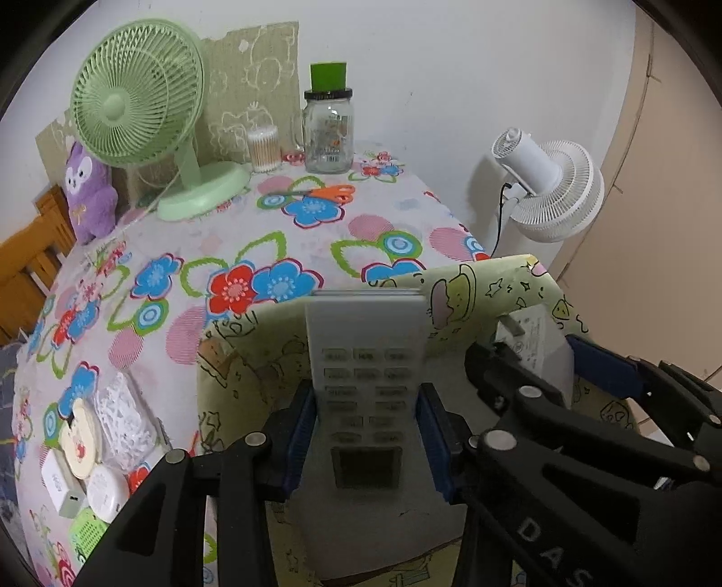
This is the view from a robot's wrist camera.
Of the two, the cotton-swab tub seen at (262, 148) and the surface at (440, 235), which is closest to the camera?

the surface at (440, 235)

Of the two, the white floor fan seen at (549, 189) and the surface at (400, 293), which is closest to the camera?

the surface at (400, 293)

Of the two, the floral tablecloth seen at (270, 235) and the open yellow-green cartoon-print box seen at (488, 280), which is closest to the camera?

the open yellow-green cartoon-print box

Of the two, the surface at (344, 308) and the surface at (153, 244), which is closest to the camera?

the surface at (344, 308)

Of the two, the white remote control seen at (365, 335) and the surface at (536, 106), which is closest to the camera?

the white remote control seen at (365, 335)

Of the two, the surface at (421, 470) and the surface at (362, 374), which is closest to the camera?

the surface at (362, 374)

